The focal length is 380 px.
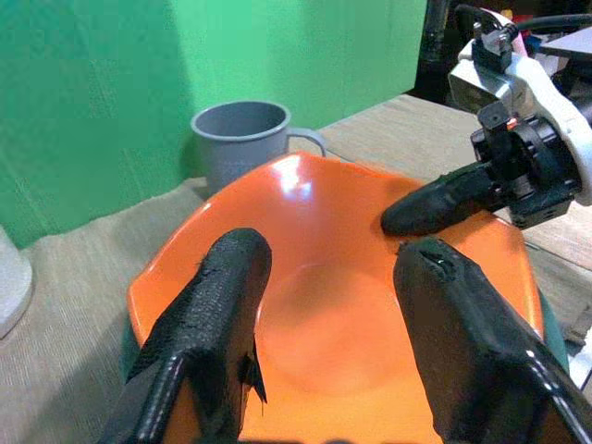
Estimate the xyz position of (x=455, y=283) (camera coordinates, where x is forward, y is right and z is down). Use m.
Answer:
(0.073, 0.030, 0.012)

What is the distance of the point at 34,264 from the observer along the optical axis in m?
0.309

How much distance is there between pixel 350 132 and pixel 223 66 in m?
0.195

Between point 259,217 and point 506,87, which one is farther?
point 259,217

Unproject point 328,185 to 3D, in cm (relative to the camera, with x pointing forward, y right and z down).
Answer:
(26.8, 2.1, -2.5)

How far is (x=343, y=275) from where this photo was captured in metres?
0.258

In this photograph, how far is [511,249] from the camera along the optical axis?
8.33 inches

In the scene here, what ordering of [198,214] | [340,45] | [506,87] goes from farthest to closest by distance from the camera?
[340,45] → [198,214] → [506,87]

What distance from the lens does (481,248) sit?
0.215m

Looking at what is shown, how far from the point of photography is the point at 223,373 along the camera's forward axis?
6.1 cm

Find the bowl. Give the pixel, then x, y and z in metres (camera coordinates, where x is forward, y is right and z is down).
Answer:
[323, 305], at (0.242, 0.015, 0.054)

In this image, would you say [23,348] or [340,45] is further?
[340,45]

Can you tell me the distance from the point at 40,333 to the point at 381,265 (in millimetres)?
233

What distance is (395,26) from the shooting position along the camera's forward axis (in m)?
0.539

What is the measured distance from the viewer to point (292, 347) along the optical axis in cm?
23.3

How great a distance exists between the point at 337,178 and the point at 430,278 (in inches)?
7.55

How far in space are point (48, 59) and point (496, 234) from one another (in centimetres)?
32.6

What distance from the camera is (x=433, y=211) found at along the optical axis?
0.223m
